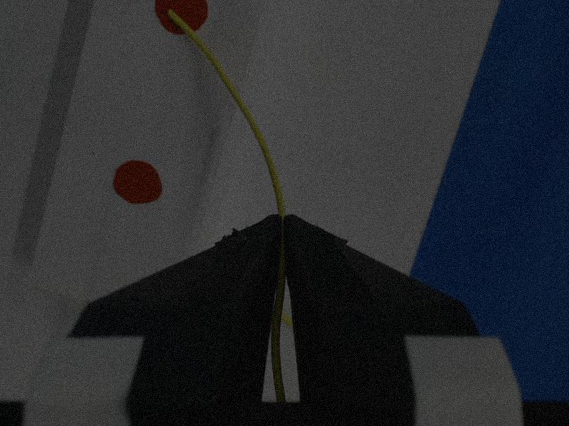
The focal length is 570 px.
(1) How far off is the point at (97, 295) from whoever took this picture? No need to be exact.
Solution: About 0.21 m.
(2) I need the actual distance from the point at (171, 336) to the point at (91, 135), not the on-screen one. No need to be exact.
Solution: About 0.14 m.
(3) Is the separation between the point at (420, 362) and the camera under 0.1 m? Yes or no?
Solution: Yes.
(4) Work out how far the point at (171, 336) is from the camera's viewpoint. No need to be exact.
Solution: About 0.07 m.
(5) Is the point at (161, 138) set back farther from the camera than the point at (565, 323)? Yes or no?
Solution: No.
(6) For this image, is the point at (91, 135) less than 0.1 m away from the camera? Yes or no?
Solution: No.
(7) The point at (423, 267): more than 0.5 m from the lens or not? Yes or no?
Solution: No.
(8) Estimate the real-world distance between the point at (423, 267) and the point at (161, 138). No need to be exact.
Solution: About 0.12 m.
